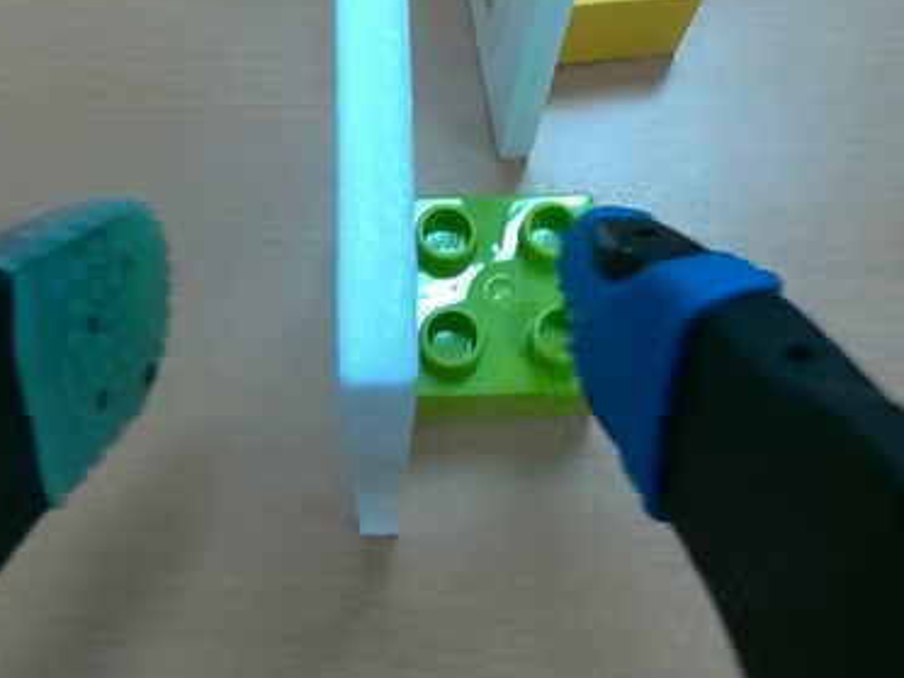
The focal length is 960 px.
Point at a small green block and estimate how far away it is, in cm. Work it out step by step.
Pixel: (489, 300)
Edge pixels: (503, 198), (503, 394)
Size in the image = 394 − 198 = 196 px
Actual size ≈ 3.3 cm
Depth = focal length × actual size / size in the image = 960 × 3.3 / 196 = 16.2 cm
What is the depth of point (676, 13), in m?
0.178
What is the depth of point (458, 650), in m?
0.149
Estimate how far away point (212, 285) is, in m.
0.170
